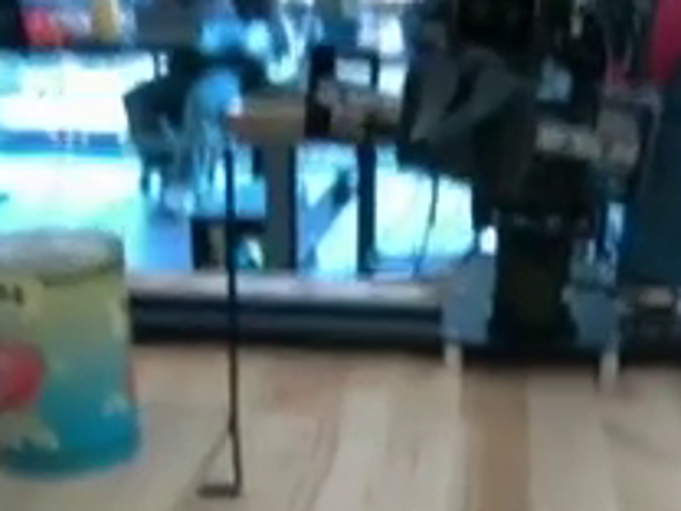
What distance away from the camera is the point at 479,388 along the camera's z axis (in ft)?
2.283

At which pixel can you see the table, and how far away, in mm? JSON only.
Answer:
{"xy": [646, 506], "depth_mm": 537}

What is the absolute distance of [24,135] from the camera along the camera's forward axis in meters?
4.154

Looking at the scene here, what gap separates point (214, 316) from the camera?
79.7cm

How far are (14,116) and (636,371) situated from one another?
375.0 centimetres

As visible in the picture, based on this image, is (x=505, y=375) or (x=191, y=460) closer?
(x=191, y=460)

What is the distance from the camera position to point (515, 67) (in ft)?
1.841

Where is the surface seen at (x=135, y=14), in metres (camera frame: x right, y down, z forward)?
(-0.709, -0.826, 3.862)

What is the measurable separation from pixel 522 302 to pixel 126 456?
34.2 cm

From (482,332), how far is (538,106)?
223 millimetres

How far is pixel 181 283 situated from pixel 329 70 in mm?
346

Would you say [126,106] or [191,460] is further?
[126,106]

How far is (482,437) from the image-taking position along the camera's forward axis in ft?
2.035

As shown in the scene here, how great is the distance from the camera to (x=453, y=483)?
56.3cm

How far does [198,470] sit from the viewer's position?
1.609ft

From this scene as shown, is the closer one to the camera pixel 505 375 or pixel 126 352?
pixel 126 352

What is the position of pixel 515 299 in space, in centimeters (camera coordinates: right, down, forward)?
(12.3, 3.2, 74.2)

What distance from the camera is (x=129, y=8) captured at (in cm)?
387.2
